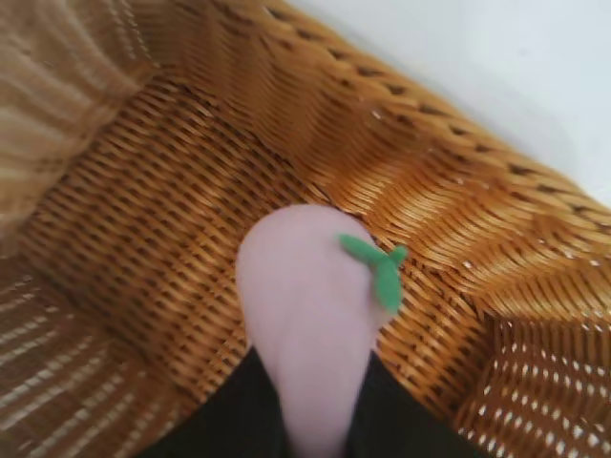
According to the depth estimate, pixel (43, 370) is 94 mm from the camera.
